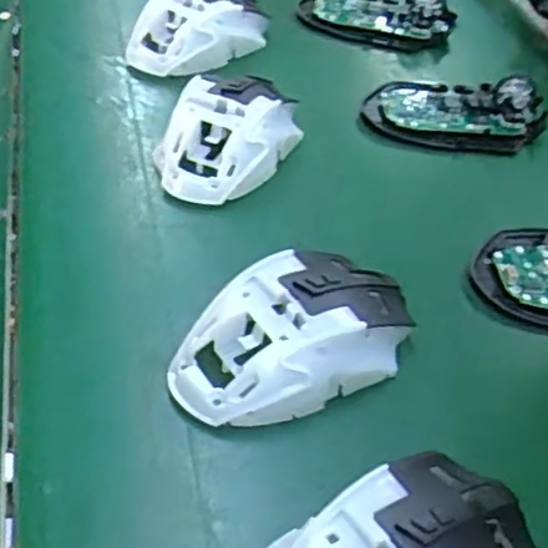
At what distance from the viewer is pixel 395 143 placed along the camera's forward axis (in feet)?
1.59

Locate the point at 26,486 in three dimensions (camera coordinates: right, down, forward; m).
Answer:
(-0.095, 0.082, 0.292)

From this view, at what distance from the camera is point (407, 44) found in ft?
1.90

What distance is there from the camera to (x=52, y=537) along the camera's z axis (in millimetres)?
282

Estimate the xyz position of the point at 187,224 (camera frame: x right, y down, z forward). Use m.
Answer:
(-0.047, -0.027, 0.417)

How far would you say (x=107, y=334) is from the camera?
35.6 centimetres

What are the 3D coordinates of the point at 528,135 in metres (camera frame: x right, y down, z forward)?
(0.163, -0.089, 0.501)

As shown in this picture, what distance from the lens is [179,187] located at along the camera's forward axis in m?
0.43

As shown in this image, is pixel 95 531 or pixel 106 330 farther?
pixel 106 330

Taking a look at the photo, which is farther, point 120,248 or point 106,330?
point 120,248

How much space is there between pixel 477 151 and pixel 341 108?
0.293 feet

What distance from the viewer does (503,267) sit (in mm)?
398

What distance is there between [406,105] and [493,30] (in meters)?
0.18

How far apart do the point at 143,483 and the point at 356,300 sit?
0.12 m

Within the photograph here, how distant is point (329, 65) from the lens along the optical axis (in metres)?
0.54

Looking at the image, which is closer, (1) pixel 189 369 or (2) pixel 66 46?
(1) pixel 189 369

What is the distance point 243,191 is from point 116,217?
7.2cm

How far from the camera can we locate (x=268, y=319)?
0.33m

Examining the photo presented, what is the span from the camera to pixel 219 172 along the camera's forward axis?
0.43 m

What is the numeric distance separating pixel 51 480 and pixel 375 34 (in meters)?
0.42

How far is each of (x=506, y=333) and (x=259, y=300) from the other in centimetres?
13.1

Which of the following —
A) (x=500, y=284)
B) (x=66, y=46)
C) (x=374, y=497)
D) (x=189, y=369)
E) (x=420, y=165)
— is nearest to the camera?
(x=374, y=497)

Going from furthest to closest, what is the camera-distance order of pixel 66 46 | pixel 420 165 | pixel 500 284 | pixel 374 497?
pixel 66 46 > pixel 420 165 > pixel 500 284 > pixel 374 497
